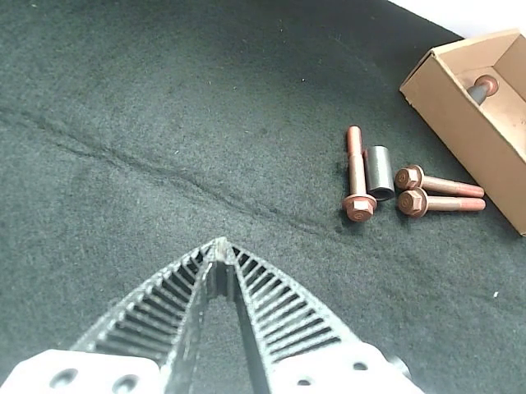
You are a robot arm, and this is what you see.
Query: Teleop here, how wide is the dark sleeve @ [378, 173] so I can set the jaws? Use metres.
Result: Maybe 0.017 m.
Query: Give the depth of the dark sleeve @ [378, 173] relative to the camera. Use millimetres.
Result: The depth is 236 mm.
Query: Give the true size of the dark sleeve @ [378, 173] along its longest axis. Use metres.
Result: Around 0.037 m, longest side.
